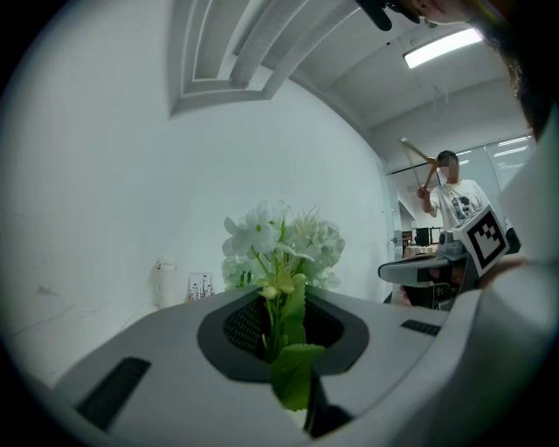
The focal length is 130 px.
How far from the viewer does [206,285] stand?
458 millimetres

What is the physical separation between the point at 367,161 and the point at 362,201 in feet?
2.489

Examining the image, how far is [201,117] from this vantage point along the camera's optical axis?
495 mm

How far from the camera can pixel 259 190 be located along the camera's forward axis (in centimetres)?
63.0

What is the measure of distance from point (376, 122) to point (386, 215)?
2350 mm

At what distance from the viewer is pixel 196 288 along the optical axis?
43.5 cm

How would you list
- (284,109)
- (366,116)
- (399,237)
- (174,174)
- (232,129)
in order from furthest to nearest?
1. (366,116)
2. (399,237)
3. (284,109)
4. (232,129)
5. (174,174)

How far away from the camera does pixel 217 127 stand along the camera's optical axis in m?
0.538

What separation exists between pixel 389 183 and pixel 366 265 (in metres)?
1.815

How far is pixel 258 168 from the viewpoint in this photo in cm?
63.9

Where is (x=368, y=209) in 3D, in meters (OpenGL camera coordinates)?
(0.963, 0.139, -1.272)

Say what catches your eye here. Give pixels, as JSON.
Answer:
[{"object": "stick", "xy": [427, 161]}]

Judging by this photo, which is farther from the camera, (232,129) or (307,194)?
(307,194)

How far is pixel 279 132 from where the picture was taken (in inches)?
28.95

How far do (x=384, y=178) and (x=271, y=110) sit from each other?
2.153 metres

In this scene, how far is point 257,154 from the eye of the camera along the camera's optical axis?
2.106 ft

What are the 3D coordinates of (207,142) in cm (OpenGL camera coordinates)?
(-33.5, 37.3, -51.2)

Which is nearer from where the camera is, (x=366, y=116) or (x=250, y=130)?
(x=250, y=130)
